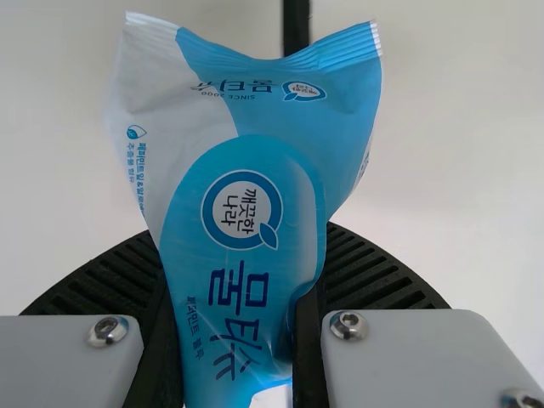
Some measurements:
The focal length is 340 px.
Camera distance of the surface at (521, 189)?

Roughly 22.3 cm

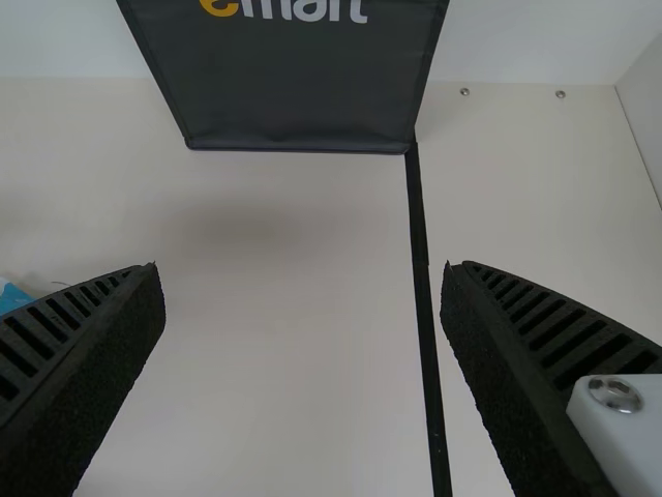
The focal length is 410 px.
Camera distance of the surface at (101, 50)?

Roughly 54.9 cm

